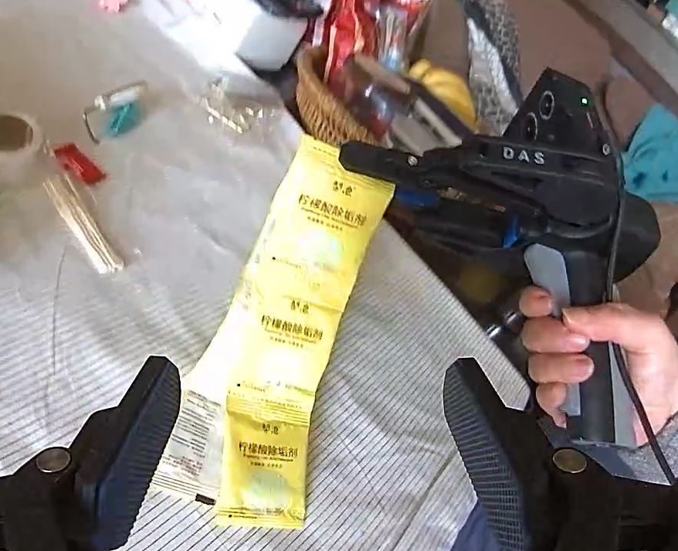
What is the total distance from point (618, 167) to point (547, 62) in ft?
5.152

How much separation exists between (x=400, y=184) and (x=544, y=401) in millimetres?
147

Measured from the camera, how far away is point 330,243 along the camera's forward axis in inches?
10.58

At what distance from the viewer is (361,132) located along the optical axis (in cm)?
47.2

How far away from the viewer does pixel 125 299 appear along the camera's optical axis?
291 millimetres

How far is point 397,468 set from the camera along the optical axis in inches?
12.98

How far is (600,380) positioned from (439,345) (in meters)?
0.233

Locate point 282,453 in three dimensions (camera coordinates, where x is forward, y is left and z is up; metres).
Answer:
(0.282, 0.034, -0.111)

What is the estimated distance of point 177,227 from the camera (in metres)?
0.357

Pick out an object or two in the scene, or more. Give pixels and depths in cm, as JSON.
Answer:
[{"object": "worktop", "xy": [5, 301], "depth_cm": 23.7}, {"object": "yellow sachet strip", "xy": [291, 331], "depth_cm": 28.1}]

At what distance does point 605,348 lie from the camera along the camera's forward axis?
22.4 centimetres

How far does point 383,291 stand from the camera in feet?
1.478

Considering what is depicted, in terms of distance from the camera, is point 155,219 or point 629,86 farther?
point 629,86

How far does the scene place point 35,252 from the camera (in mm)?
268

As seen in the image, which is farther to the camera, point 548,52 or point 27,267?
point 548,52

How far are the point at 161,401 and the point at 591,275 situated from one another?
22.5 cm

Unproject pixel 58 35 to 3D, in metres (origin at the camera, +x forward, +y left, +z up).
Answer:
(0.413, 0.311, 0.263)

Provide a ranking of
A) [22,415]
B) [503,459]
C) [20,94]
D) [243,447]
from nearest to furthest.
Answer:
[503,459] < [22,415] < [243,447] < [20,94]
